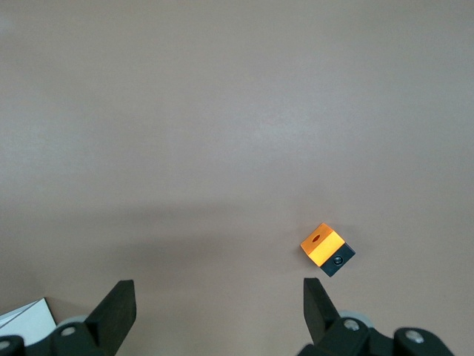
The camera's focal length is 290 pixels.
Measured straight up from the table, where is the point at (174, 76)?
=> approximately 0.0 inches
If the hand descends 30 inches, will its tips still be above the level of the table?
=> nope
